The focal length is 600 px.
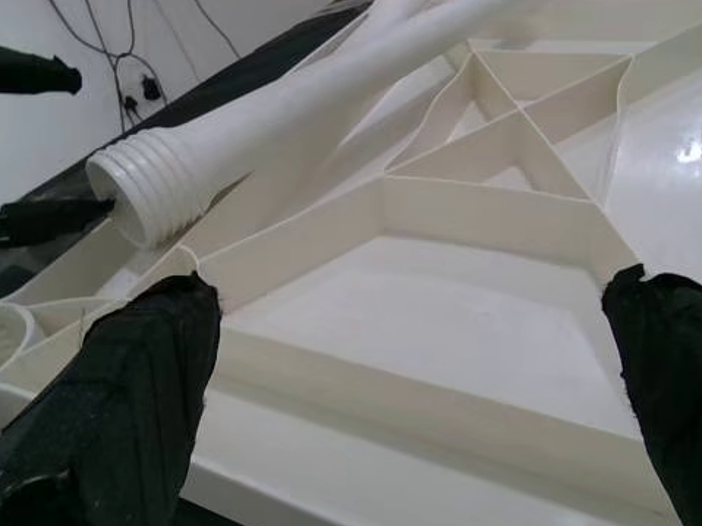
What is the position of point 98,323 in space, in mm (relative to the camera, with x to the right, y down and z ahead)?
(-35, 8, 83)

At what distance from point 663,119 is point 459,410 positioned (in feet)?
0.689

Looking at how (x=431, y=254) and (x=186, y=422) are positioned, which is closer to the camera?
(x=186, y=422)

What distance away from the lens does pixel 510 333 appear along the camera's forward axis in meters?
0.208

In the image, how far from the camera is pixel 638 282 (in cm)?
9.1

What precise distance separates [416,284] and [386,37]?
5.98 inches

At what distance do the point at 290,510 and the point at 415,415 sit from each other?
45 mm

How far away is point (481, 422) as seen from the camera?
0.545 feet

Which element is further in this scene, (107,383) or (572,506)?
(572,506)

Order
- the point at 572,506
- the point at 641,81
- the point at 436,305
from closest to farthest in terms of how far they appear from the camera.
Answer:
the point at 572,506 < the point at 436,305 < the point at 641,81

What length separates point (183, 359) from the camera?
0.282 ft

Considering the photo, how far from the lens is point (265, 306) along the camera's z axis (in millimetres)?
237

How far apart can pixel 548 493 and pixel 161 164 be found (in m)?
0.179

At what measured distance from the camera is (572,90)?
289 mm

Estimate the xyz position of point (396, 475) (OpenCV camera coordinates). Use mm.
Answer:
(13, 59, 168)

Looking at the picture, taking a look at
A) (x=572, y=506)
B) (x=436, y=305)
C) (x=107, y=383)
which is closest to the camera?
(x=107, y=383)

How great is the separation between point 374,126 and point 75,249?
172mm

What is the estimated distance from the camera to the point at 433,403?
171 mm

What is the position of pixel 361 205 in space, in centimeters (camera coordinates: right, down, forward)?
(0.4, -2.4, 25.0)

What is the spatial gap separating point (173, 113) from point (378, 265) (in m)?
0.270

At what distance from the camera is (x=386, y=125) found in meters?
0.345

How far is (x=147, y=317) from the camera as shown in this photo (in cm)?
8.3

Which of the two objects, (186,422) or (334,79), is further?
(334,79)
